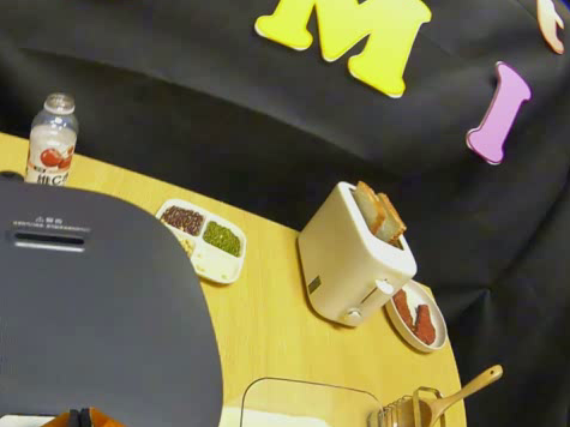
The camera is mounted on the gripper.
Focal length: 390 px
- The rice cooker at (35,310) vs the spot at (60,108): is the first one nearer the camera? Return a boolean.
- True
